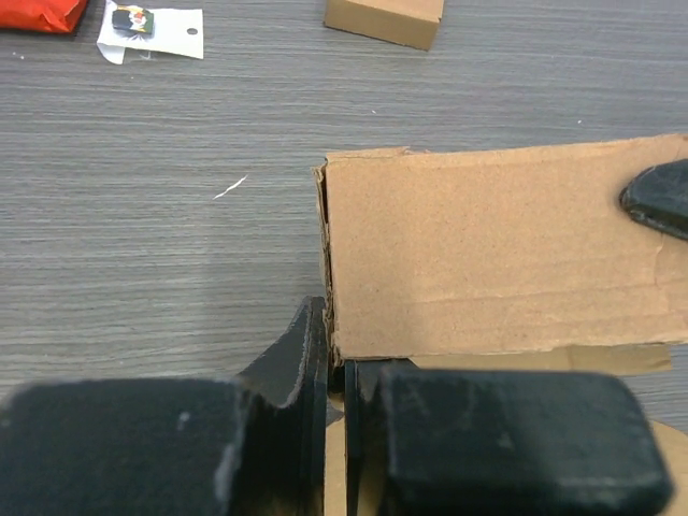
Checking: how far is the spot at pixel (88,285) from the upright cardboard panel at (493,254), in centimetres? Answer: 21.6 centimetres
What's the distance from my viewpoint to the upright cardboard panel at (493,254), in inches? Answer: 4.0 inches
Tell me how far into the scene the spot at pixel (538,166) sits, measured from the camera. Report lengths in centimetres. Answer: 11.2 centimetres
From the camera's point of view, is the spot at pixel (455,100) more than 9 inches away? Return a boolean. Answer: True
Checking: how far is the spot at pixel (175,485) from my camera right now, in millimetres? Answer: 29 millimetres
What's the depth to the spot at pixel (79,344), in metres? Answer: 0.215 metres
